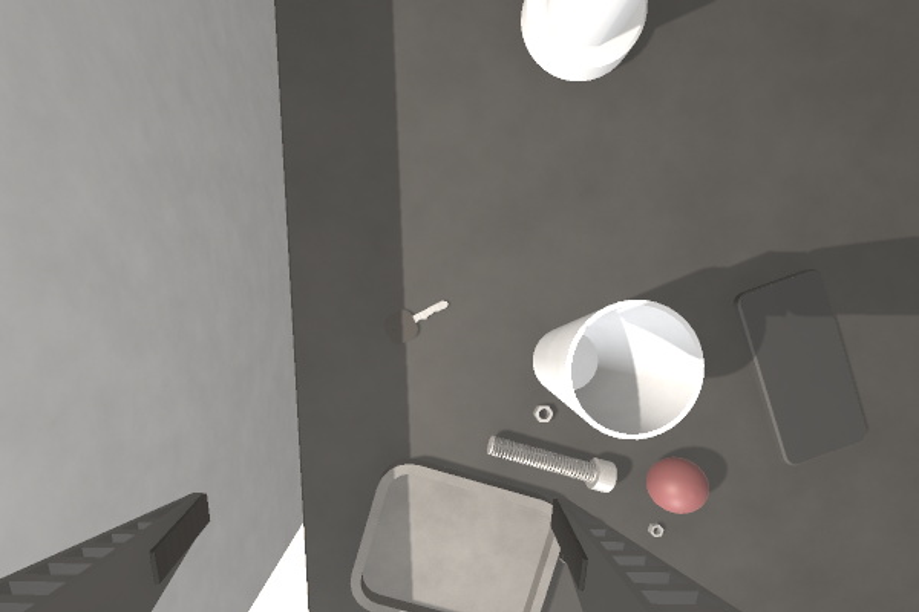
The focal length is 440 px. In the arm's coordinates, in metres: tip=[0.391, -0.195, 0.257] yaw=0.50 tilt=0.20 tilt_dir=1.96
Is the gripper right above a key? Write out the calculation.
Key: at (408, 323)
Where the gripper would land: (405, 389)
Error right in the picture ≈ 0.001 m
Error up in the picture ≈ 0.053 m
Picture right, in the arm's axes = (cos(yaw), sin(yaw)) = (cos(0.50), sin(0.50)) = (0.878, 0.479)
Picture up, in the arm's axes = (-sin(yaw), cos(yaw)) = (-0.479, 0.878)
Move = error right · picture right + error up · picture up = 0.001 · (0.878, 0.479) + 0.053 · (-0.479, 0.878) = (-0.025, 0.047) m
Target = tip + move = (0.391, -0.195) + (-0.025, 0.047) = (0.366, -0.148) m
Distance to move = √((-0.025)² + 0.047²) = 0.053 m
Lined up (within 0.02 m)? 0.053 ≥ 0.02, so no
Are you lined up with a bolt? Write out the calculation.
Bolt: at (588, 470)
Where the gripper would land: (405, 389)
Error right in the picture ≈ 0.144 m
Error up in the picture ≈ -0.059 m
Picture right, in the arm's axes = (cos(yaw), sin(yaw)) = (cos(0.50), sin(0.50)) = (0.878, 0.479)
Picture up, in the arm's axes = (-sin(yaw), cos(yaw)) = (-0.479, 0.878)
Move = error right · picture right + error up · picture up = 0.144 · (0.878, 0.479) + (-0.059) · (-0.479, 0.878) = (0.155, 0.017) m
Target = tip + move = (0.391, -0.195) + (0.155, 0.017) = (0.546, -0.178) m
Distance to move = √(0.155² + 0.017²) = 0.156 m
Lined up (within 0.02 m)? 0.156 ≥ 0.02, so no
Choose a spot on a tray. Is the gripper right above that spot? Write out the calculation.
Tray: at (455, 553)
Where the gripper would land: (405, 389)
Error right in the picture ≈ 0.043 m
Error up in the picture ≈ -0.134 m
Picture right, in the arm's axes = (cos(yaw), sin(yaw)) = (cos(0.50), sin(0.50)) = (0.878, 0.479)
Picture up, in the arm's axes = (-sin(yaw), cos(yaw)) = (-0.479, 0.878)
Move = error right · picture right + error up · picture up = 0.043 · (0.878, 0.479) + (-0.134) · (-0.479, 0.878) = (0.102, -0.097) m
Target = tip + move = (0.391, -0.195) + (0.102, -0.097) = (0.493, -0.292) m
Distance to move = √(0.102² + (-0.097)²) = 0.141 m
Lined up (within 0.02 m)? 0.141 ≥ 0.02, so no
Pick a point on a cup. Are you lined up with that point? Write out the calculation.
Cup: at (624, 367)
Where the gripper would land: (405, 389)
Error right in the picture ≈ 0.157 m
Error up in the picture ≈ 0.023 m
Picture right, in the arm's axes = (cos(yaw), sin(yaw)) = (cos(0.50), sin(0.50)) = (0.878, 0.479)
Picture up, in the arm's axes = (-sin(yaw), cos(yaw)) = (-0.479, 0.878)
Move = error right · picture right + error up · picture up = 0.157 · (0.878, 0.479) + 0.023 · (-0.479, 0.878) = (0.127, 0.095) m
Target = tip + move = (0.391, -0.195) + (0.127, 0.095) = (0.518, -0.100) m
Distance to move = √(0.127² + 0.095²) = 0.159 m
Lined up (within 0.02 m)? 0.159 ≥ 0.02, so no
